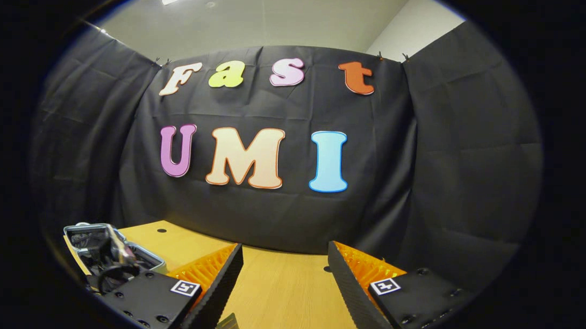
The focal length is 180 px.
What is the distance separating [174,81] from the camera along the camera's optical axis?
0.873 m

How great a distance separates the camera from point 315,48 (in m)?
0.895

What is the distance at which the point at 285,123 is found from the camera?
32.43 inches

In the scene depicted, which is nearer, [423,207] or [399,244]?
[423,207]

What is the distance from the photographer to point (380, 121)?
81.5cm

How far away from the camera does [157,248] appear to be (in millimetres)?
489

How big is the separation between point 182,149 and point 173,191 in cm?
27.2

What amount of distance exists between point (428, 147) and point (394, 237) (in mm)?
594

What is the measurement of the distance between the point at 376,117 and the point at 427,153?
0.360 m

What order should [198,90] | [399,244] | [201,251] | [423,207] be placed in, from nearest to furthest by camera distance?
[201,251] → [423,207] → [399,244] → [198,90]

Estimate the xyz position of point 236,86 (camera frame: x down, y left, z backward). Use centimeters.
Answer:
(-50.9, 32.0, -85.7)

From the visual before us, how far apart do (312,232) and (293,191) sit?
0.774ft

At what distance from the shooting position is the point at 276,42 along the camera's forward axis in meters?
1.893

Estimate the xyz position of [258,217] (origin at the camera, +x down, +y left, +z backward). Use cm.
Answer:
(28.3, 15.9, -76.1)

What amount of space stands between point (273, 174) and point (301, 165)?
138 mm

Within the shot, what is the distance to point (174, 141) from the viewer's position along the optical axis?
802 millimetres

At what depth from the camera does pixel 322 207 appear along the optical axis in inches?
29.81

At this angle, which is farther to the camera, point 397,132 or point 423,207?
point 397,132

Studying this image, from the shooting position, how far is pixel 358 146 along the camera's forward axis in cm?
80.1

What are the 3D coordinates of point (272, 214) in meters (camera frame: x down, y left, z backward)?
(0.265, 0.092, -0.761)

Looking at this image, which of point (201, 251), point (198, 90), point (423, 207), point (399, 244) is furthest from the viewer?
point (198, 90)

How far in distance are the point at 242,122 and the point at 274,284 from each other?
2.709ft
